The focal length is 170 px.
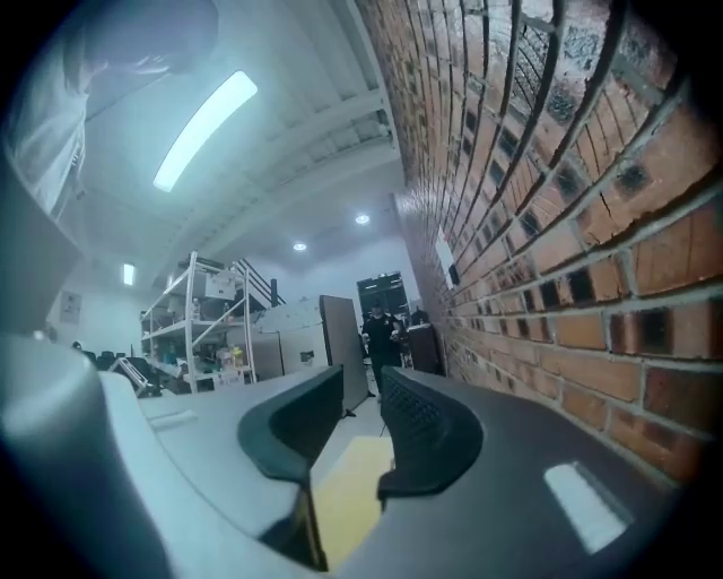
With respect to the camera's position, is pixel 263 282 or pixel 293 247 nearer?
pixel 263 282

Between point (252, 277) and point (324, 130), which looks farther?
point (252, 277)

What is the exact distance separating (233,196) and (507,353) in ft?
8.565

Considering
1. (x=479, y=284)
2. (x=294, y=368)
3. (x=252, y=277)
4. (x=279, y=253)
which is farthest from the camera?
(x=279, y=253)

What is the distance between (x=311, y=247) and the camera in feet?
21.235

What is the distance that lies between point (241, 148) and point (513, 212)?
1.942 meters

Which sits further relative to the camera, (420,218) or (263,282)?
(263,282)

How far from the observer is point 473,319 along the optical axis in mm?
653

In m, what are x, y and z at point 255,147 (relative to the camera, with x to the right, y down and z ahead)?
(-0.953, -1.220, 1.149)

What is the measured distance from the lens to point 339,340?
8.233 feet

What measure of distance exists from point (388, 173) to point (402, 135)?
56.9cm

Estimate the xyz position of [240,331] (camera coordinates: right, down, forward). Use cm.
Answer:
(-248.0, 100.9, 298.2)

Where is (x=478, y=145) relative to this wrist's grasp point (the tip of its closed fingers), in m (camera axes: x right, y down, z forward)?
(0.258, -0.347, 0.155)

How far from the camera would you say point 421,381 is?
0.244 ft

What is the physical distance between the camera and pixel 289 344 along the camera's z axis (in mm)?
2472

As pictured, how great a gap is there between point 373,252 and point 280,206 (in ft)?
16.732

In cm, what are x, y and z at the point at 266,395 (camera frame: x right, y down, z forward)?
(-3.8, 4.5, 5.5)

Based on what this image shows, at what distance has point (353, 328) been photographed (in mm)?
2985

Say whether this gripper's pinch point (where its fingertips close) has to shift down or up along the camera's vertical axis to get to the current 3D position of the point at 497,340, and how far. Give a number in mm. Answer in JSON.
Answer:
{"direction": "down", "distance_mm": 132}

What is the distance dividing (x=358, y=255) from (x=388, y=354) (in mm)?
4492

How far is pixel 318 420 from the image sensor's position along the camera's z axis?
7.1cm

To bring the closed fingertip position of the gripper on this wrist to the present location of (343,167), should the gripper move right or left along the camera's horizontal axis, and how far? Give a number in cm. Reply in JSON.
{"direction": "left", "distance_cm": 15.4}

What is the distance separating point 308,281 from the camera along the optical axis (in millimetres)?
6233

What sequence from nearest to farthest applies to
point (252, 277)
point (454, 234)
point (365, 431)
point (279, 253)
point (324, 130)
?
point (454, 234) → point (324, 130) → point (365, 431) → point (252, 277) → point (279, 253)

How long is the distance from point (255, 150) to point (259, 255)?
4.490 meters

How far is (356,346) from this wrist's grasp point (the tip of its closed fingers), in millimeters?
2984

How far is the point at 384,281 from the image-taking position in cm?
646.1
